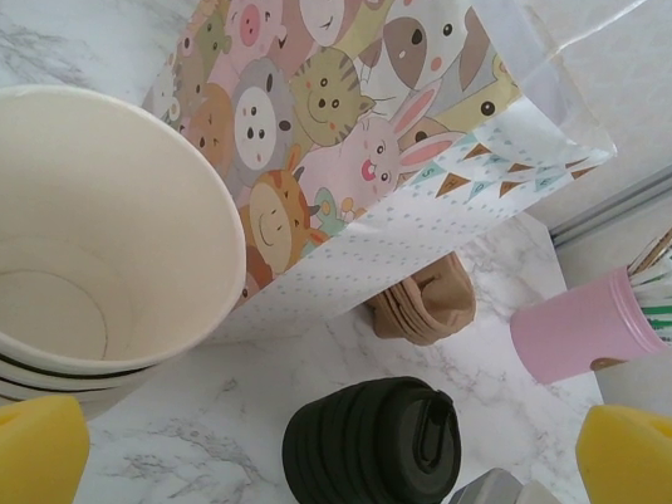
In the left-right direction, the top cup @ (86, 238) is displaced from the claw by 9.9 centimeters left.
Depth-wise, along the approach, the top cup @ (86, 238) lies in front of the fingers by 10.6 centimeters.
